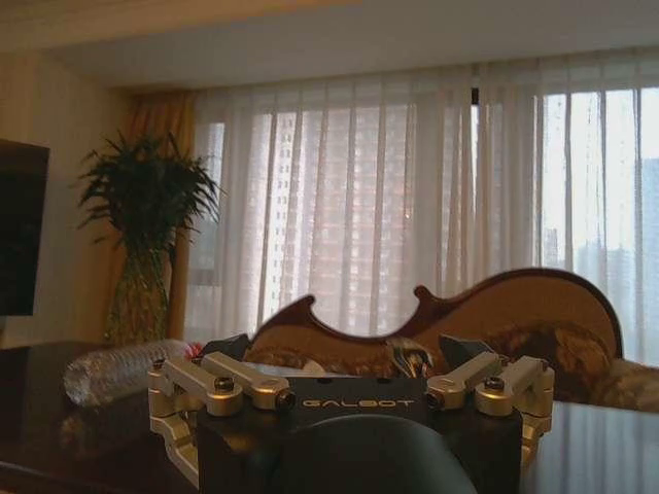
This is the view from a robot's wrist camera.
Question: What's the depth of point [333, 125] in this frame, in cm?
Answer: The depth is 271.4 cm.

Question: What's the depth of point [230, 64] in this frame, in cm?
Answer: The depth is 243.2 cm.

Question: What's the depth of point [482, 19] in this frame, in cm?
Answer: The depth is 187.2 cm.

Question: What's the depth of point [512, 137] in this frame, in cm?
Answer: The depth is 241.9 cm.

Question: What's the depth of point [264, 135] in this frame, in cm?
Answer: The depth is 285.5 cm.

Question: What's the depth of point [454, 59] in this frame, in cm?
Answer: The depth is 226.0 cm.

